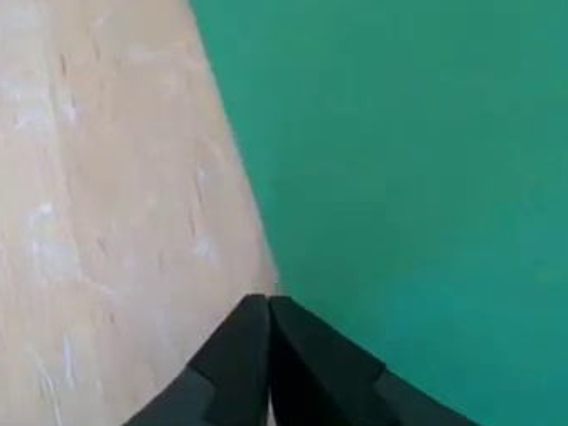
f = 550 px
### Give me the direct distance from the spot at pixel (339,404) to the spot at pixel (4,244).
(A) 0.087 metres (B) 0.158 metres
A

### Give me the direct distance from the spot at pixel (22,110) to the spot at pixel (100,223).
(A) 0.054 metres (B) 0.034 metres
B

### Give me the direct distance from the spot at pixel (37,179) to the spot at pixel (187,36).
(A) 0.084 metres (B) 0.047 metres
B

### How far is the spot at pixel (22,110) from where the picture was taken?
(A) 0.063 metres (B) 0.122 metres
B

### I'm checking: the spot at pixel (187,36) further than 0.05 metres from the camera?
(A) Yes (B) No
A

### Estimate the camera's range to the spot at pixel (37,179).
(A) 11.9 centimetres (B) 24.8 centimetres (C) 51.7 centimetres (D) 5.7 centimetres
A

